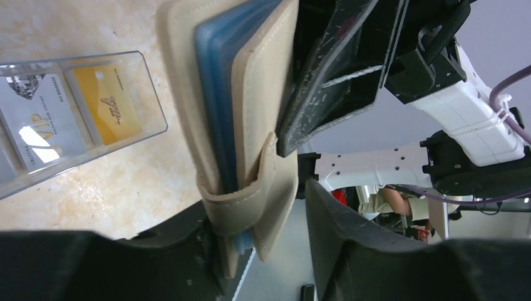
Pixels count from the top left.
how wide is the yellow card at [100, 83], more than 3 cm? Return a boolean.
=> True
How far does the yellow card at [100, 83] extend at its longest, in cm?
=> ~8.5 cm.
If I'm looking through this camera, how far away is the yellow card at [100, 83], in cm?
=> ~30.3 cm.
